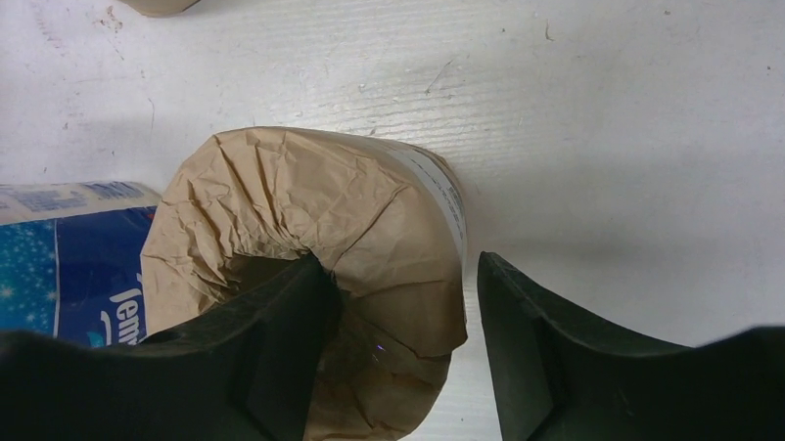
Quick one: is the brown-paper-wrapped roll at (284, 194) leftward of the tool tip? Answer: yes
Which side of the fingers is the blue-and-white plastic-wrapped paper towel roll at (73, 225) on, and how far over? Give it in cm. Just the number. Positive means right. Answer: -15.5
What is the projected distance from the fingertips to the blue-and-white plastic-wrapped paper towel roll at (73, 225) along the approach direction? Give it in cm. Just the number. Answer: 3.7
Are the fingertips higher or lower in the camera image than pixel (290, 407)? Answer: higher
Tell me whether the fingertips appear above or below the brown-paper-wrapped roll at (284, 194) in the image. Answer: below
